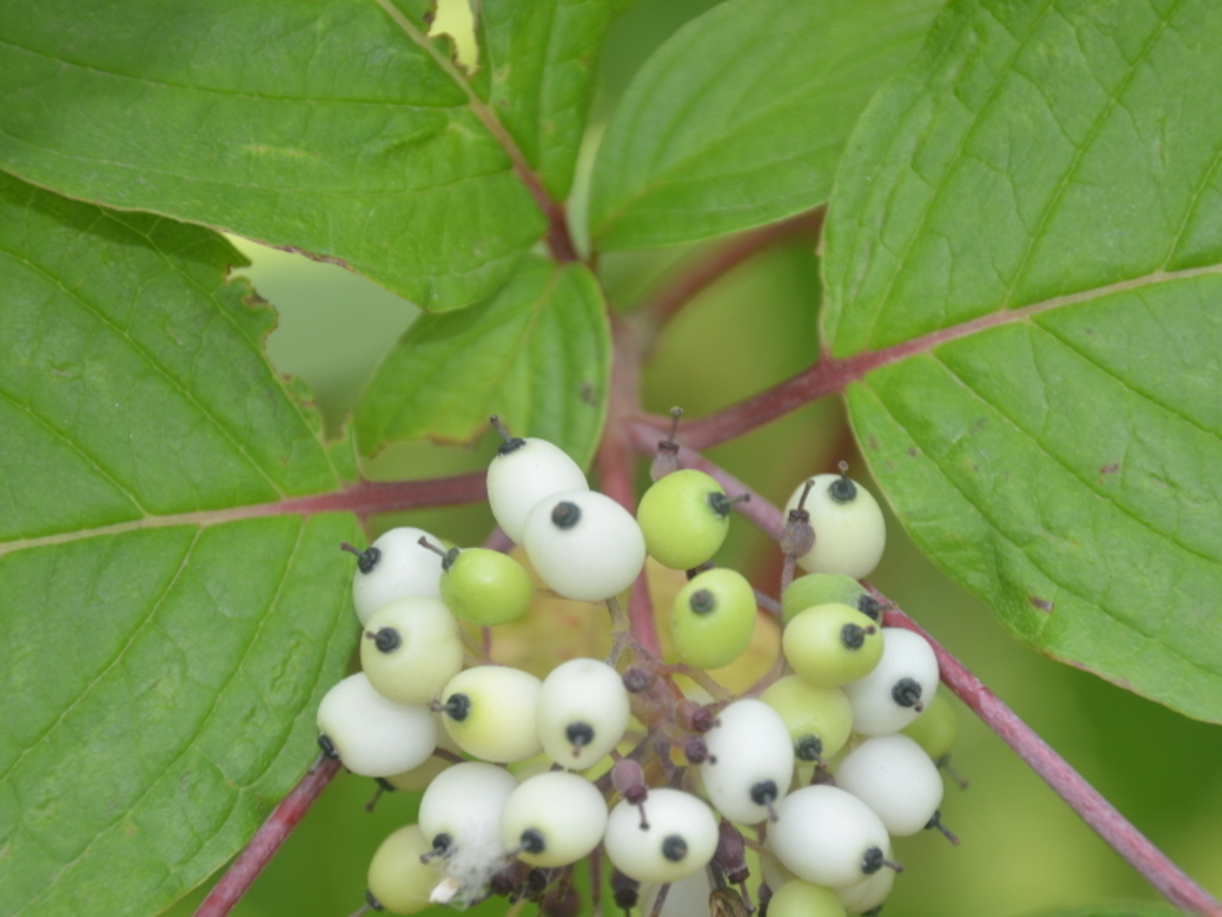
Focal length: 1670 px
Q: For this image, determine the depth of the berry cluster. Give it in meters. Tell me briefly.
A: Looks like 0.106 m.
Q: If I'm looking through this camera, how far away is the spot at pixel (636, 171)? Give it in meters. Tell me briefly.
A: About 0.139 m from the camera.
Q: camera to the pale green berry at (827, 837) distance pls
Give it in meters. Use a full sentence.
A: The camera is 0.102 m from the pale green berry at (827, 837).
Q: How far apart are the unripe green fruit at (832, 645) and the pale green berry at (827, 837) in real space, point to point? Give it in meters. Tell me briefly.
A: 0.012 m
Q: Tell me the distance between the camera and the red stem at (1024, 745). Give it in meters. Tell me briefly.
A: Somewhere near 0.111 m.
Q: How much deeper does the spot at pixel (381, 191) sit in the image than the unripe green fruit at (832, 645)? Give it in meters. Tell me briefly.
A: Estimated 0.022 m.
